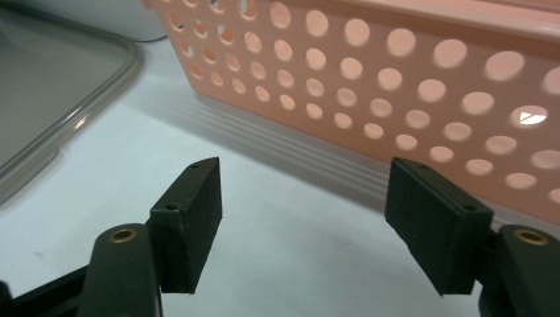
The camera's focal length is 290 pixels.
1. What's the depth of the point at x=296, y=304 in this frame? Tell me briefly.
The z-distance from the camera to the point at x=296, y=304 is 11.5 cm.
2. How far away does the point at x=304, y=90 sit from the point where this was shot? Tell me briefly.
In camera coordinates, the point at x=304, y=90 has a depth of 13.3 cm.
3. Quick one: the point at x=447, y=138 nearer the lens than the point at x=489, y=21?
Nope.
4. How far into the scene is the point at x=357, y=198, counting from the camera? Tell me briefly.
Looking through the camera, the point at x=357, y=198 is about 14.1 cm away.
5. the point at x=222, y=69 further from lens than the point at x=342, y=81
Yep.
